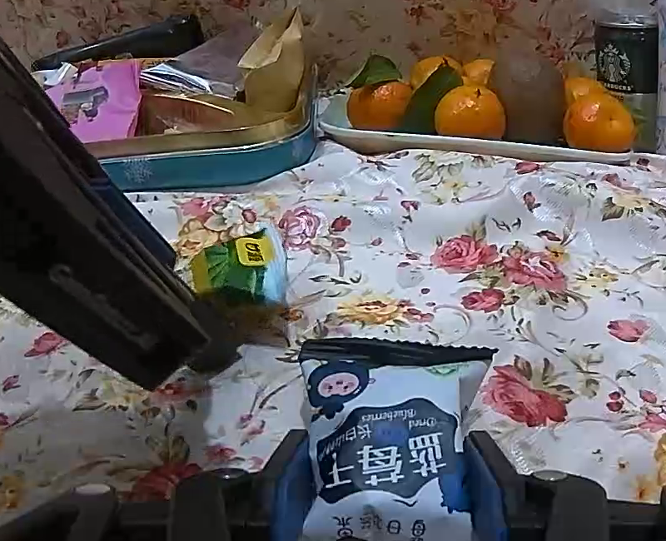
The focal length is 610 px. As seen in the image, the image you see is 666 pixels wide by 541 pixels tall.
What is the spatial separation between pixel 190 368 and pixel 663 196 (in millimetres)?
240

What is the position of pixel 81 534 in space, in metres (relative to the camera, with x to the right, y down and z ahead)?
(-0.035, 0.035, 0.074)

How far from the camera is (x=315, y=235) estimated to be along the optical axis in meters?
0.279

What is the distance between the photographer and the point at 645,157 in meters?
0.342

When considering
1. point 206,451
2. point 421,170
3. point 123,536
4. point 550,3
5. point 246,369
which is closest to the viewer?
point 123,536

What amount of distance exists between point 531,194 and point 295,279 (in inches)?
4.53

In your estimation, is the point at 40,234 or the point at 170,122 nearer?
the point at 40,234

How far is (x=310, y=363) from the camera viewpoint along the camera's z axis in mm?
149

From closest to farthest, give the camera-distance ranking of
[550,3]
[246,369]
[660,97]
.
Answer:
[246,369]
[660,97]
[550,3]

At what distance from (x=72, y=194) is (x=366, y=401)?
0.250 feet

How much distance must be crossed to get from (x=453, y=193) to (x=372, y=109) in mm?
94

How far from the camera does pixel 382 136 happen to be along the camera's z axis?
0.340 metres

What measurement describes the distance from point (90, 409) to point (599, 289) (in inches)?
7.70

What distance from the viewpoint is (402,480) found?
124 millimetres

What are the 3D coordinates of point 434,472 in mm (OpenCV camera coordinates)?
(21, 42, 125)

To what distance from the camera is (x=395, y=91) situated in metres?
0.354

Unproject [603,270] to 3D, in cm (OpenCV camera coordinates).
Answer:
(11.4, -0.1, 24.5)

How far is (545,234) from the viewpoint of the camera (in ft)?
0.872

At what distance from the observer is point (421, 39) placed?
1.464 feet

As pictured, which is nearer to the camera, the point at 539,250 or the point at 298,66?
the point at 539,250

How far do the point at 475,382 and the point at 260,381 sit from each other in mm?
81

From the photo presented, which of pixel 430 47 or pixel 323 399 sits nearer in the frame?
pixel 323 399

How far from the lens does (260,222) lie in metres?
0.287
